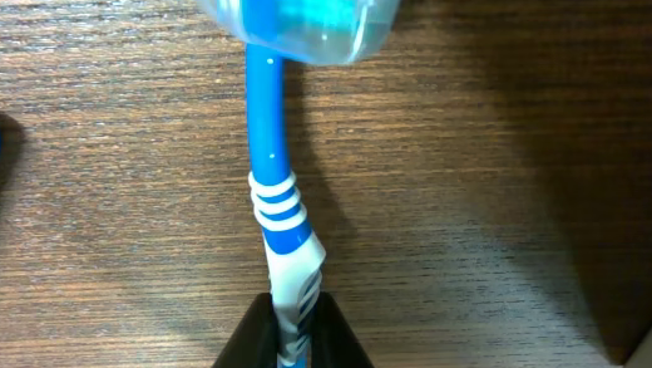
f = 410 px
Query: Could you figure out which of point <217, 141> and point <16, 308> is farther away? Reply in plain English.
Result: Point <16, 308>.
Query: If I'm looking through this camera, how far away is point <151, 354>? Roughly is fine. Reply in plain English.
Result: Maybe 11 centimetres.
Query: Distance of point <574, 200> from the lens? Roughly is fine. Reply in plain English.
Result: Depth: 9 centimetres.
Query: Can you tell how far point <480, 308> is from the camera? Roughly is fine. Reply in plain English.
Result: 11 centimetres from the camera.
